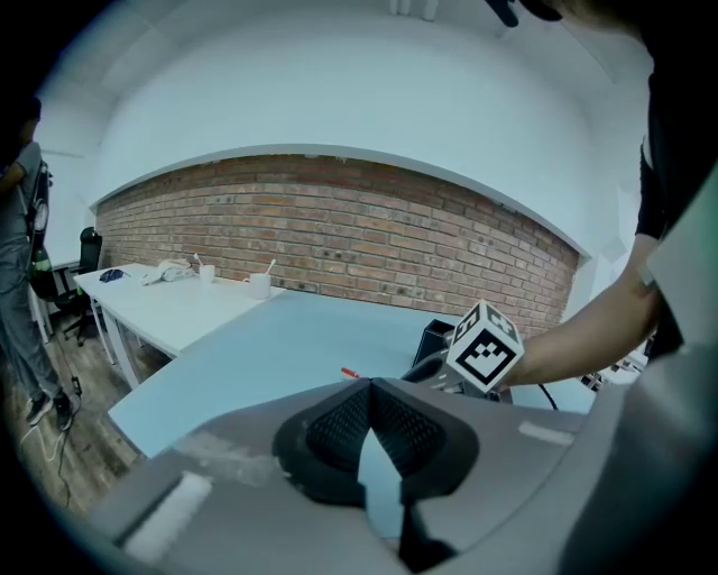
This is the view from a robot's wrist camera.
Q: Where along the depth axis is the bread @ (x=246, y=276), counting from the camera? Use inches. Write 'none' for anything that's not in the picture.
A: none
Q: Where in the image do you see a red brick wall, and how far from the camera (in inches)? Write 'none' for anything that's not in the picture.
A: (x=336, y=242), 29.6 inches
